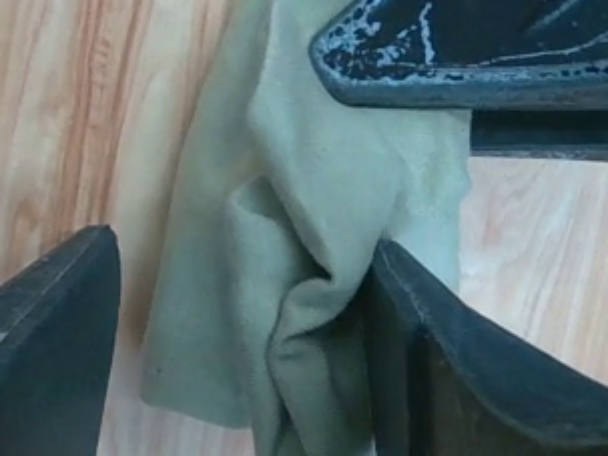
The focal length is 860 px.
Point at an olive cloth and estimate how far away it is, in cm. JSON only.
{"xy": [318, 175], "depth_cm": 13.9}
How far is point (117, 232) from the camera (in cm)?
16.0
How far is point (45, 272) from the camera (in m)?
0.127
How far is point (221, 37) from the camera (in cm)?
16.4
